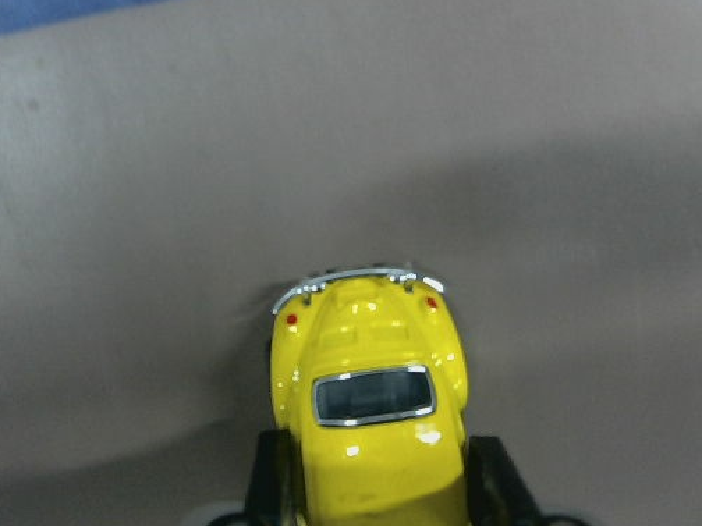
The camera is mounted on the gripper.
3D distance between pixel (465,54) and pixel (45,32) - 0.102 meters.
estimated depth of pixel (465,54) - 0.155 meters.
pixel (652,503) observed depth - 0.182 meters.
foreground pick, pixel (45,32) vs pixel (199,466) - Pixel (45,32).
